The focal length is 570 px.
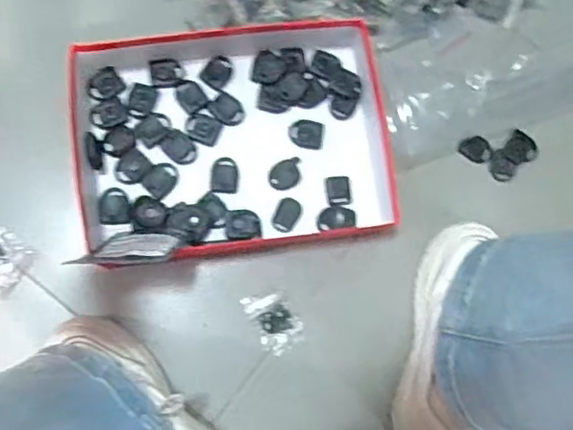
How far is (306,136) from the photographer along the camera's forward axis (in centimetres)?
65.1

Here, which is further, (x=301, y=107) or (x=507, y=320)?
(x=301, y=107)

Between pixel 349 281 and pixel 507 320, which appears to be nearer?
pixel 507 320

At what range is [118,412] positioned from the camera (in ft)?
1.506

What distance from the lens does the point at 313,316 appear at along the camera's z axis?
0.629 m

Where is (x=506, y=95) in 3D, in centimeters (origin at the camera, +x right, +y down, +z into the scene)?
(25.1, -13.6, 65.5)

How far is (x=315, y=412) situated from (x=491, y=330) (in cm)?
22.4

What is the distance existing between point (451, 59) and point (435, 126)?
0.288 ft

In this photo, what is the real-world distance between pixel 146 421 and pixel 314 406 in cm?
20.5

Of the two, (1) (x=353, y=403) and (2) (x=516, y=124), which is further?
(2) (x=516, y=124)

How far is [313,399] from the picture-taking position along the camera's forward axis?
60.9cm

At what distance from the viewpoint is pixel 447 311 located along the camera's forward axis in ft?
1.727

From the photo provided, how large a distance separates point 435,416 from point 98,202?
0.401 meters

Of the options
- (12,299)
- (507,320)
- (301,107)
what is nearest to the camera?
(507,320)

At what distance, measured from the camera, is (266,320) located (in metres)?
0.619

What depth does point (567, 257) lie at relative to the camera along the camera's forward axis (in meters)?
0.434

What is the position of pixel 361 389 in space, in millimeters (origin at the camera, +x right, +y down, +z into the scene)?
(81, 187, 613)

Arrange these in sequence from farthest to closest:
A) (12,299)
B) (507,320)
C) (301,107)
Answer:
1. (301,107)
2. (12,299)
3. (507,320)

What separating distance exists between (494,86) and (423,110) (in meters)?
0.090

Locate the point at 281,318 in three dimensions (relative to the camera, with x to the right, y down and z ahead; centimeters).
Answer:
(-0.6, 11.3, 62.3)

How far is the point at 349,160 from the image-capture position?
0.655m

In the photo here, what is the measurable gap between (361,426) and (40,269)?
1.230 feet

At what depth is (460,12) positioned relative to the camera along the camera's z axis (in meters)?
0.704
